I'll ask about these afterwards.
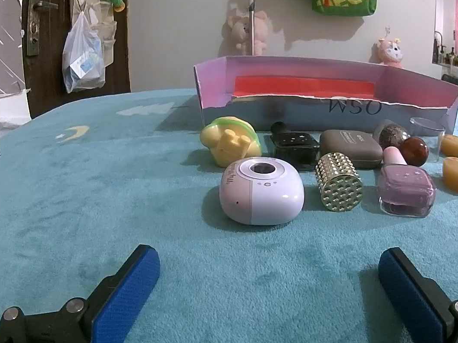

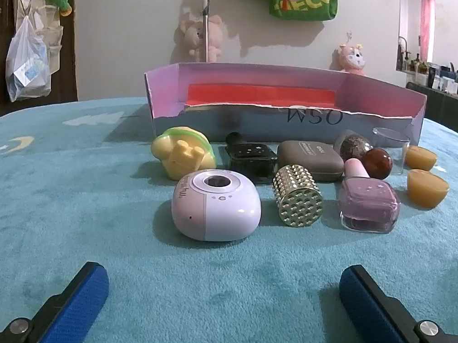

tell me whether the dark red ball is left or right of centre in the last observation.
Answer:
Right
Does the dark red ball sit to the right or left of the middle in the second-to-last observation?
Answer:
Right
